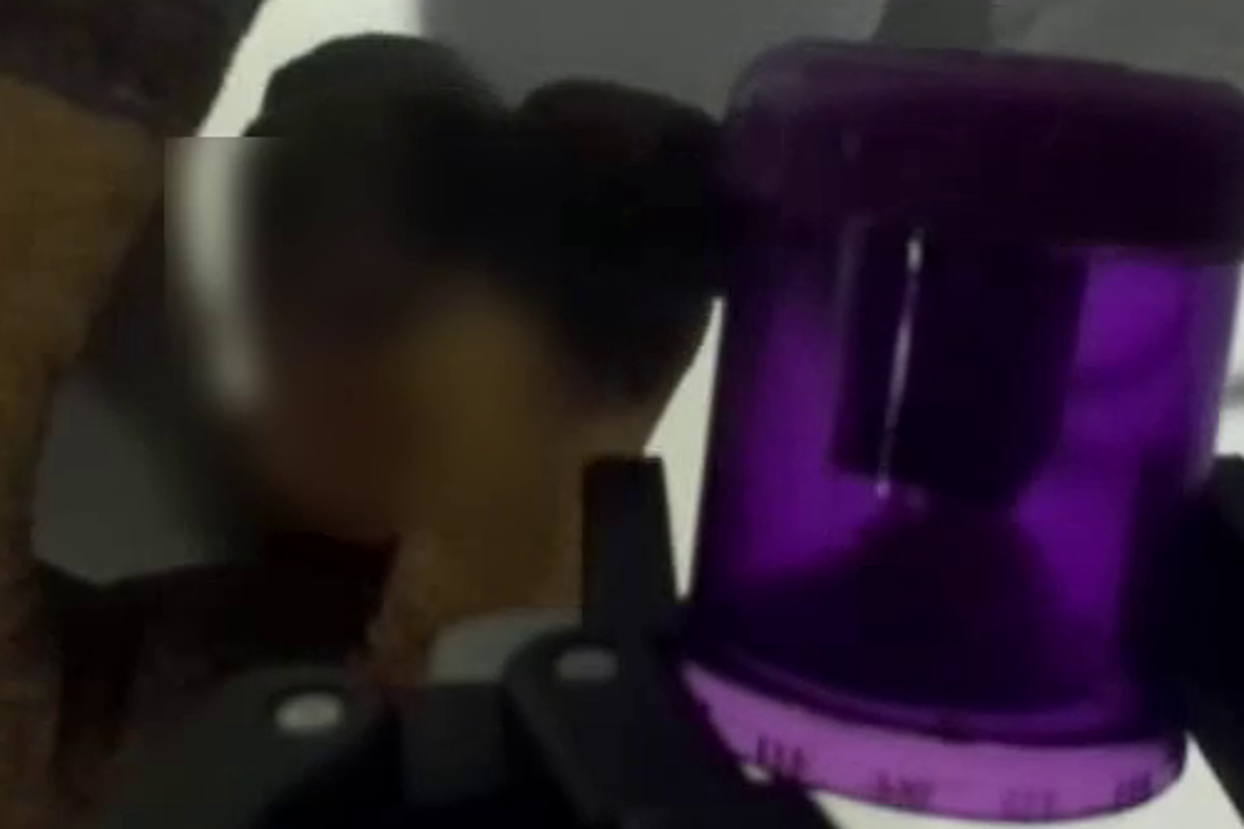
How long is the purple container near column 1008, row 210 physically? Use a full sentence.
Answer:
The overall length of the purple container near column 1008, row 210 works out to 58 mm.
Give me the depth of the purple container near column 1008, row 210. Use a full sentence.
Answer:
The camera's distance to the purple container near column 1008, row 210 comes out to 136 mm.
Tell me if the purple container near column 1008, row 210 would slide into a 80 mm opening without touching the sides. Reply YES or NO.
Answer:
YES
